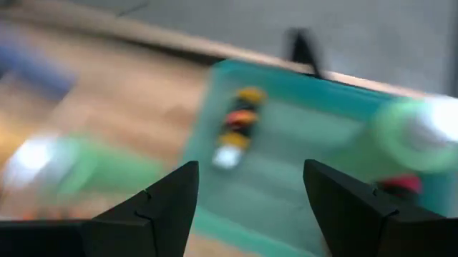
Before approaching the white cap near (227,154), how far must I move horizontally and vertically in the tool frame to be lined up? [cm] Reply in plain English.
The alignment correction needed for the white cap near (227,154) in gripper coordinates is 1.8 centimeters to the left and 7.1 centimeters down.
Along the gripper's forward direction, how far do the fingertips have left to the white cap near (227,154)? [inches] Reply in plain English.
In the gripper's forward direction, the gap from the tips to the white cap near (227,154) measures 6.0 inches.
